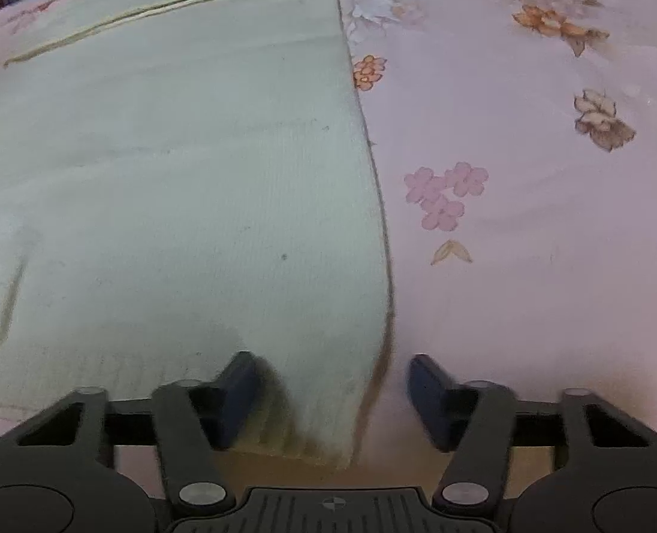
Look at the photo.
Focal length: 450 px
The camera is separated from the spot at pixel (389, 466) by 14.2 cm.
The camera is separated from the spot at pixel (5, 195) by 24.6 cm.
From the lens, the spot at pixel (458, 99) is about 24.3 cm away.
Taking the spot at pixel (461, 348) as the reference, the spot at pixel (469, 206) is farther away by 3.5 cm.
